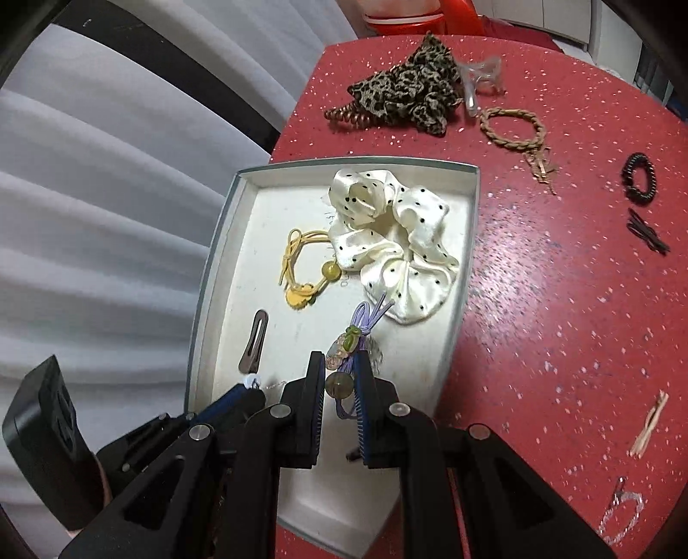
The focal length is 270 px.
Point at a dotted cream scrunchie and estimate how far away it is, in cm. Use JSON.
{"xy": [385, 231], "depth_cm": 16.3}
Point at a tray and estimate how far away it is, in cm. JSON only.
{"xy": [338, 505], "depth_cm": 16.6}
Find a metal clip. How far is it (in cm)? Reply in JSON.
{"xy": [249, 361], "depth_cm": 21.0}
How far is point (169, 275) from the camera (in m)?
0.351
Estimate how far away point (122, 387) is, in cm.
35.9
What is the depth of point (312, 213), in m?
0.211
